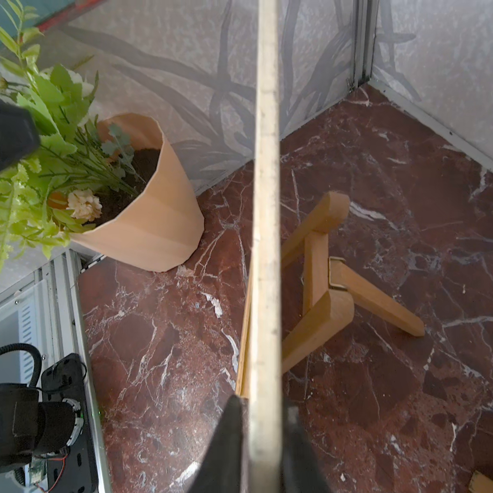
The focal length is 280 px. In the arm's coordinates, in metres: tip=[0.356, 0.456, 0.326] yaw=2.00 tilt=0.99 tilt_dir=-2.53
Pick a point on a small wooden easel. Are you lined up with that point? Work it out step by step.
Small wooden easel: pixel (329, 271)
Where the gripper would land if it went straight down: (320, 411)
Error right in the picture ≈ 0.030 m
Error up in the picture ≈ 0.086 m
Picture right, in the arm's axes = (cos(yaw), sin(yaw)) = (cos(2.00), sin(2.00)) = (-0.416, 0.909)
Picture up, in the arm's axes = (-sin(yaw), cos(yaw)) = (-0.909, -0.416)
Move = error right × picture right + error up × picture up = 0.030 × (-0.416, 0.909) + 0.086 × (-0.909, -0.416) = (-0.091, -0.009) m
Goal = tip + move = (0.356, 0.456) + (-0.091, -0.009) = (0.265, 0.447) m
Distance to move = √((-0.091)² + (-0.009)²) = 0.091 m
Lined up (within 0.02 m)? 0.091 ≥ 0.02, so no
